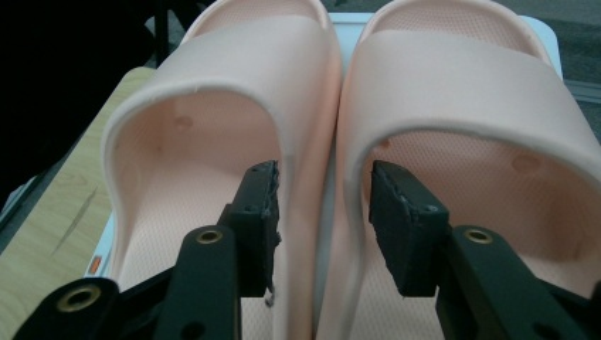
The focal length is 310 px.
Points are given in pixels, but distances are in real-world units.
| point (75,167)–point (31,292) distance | 161 millimeters |
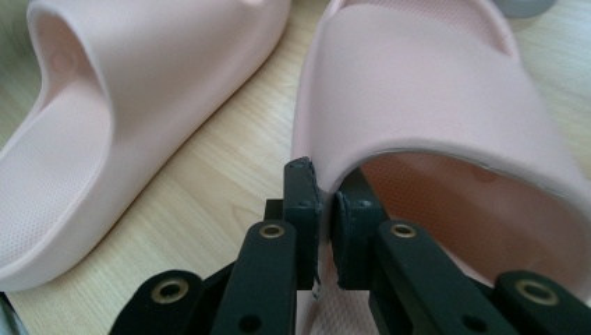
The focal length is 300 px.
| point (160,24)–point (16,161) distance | 126 millimeters |
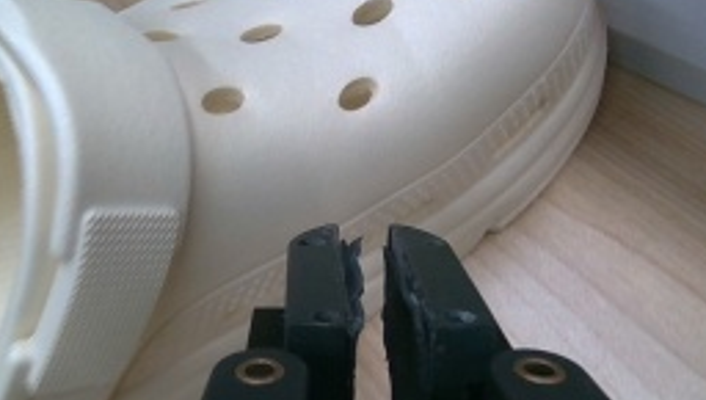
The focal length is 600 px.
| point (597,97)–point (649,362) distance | 70 millimeters |
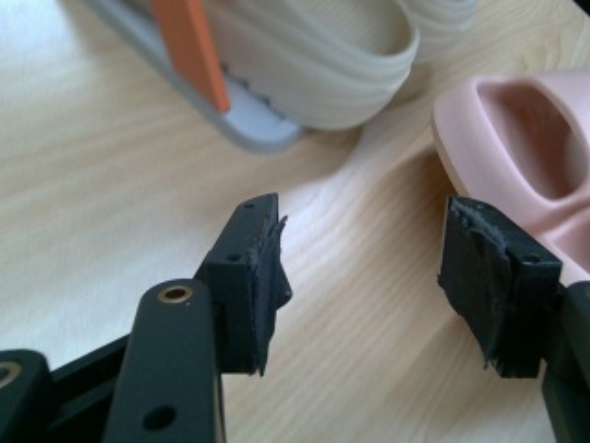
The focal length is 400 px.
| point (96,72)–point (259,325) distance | 197 millimeters |
